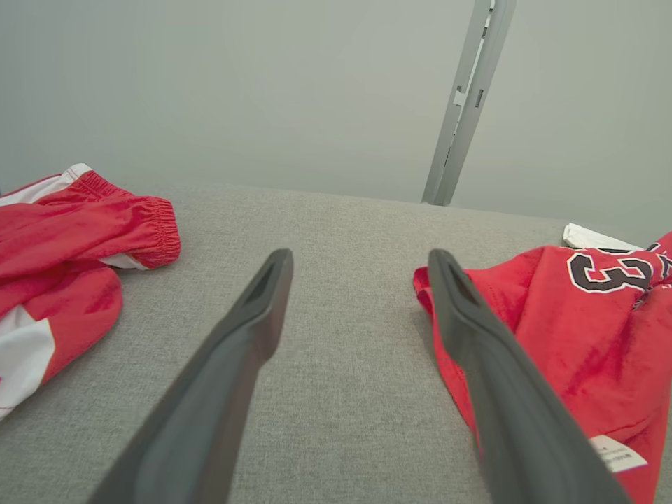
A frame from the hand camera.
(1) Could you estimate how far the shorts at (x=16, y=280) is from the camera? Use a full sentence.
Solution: The shorts at (x=16, y=280) is at a depth of 220 millimeters.
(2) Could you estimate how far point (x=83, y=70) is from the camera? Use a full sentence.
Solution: Point (x=83, y=70) is at a depth of 612 millimeters.
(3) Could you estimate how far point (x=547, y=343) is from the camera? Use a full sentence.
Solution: Point (x=547, y=343) is at a depth of 241 millimeters.
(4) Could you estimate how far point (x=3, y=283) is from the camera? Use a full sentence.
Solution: Point (x=3, y=283) is at a depth of 215 millimeters.
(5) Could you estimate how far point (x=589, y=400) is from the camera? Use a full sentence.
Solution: Point (x=589, y=400) is at a depth of 220 millimeters.
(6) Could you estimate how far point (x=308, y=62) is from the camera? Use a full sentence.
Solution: Point (x=308, y=62) is at a depth of 629 millimeters.
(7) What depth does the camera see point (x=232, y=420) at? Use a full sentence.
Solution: Seen from the camera, point (x=232, y=420) lies at a depth of 66 millimeters.
